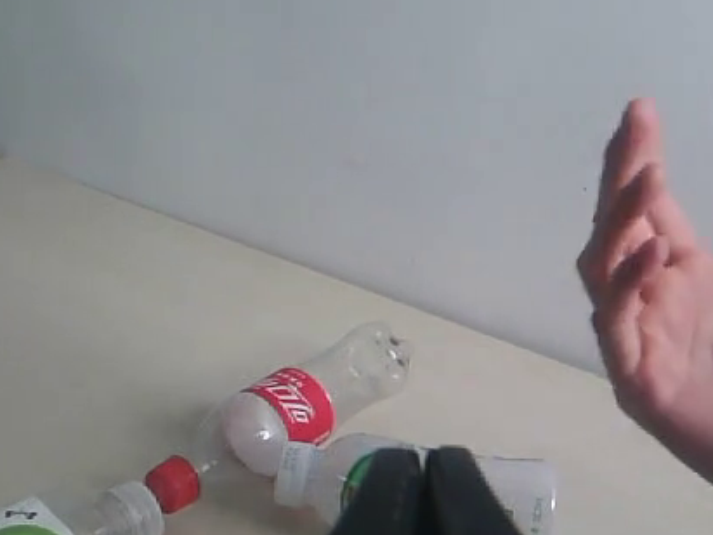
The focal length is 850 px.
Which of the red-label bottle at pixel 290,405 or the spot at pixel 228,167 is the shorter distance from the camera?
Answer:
The red-label bottle at pixel 290,405.
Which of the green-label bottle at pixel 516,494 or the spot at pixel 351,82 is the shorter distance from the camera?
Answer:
The green-label bottle at pixel 516,494.
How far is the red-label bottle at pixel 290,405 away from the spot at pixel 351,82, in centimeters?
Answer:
32.0 cm.
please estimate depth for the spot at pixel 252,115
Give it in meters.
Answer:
0.840 m.
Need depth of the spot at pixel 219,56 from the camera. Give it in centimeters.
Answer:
83.4 cm.
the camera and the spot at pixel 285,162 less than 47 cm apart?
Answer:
No.
